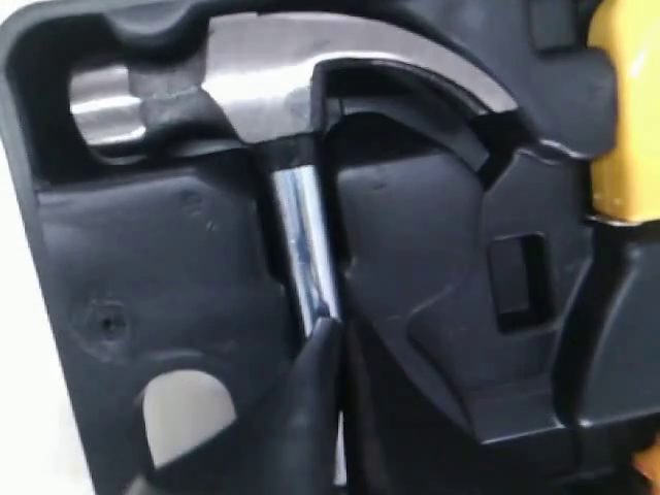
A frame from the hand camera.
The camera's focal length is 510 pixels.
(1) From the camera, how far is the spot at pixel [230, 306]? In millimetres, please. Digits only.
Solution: 122
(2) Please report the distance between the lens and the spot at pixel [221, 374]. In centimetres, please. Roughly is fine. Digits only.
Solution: 12
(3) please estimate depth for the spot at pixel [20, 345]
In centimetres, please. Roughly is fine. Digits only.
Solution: 15
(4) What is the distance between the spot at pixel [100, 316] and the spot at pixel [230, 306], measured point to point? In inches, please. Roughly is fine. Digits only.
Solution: 1
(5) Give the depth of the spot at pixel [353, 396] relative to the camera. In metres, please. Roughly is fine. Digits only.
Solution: 0.09
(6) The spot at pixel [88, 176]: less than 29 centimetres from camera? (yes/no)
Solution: yes
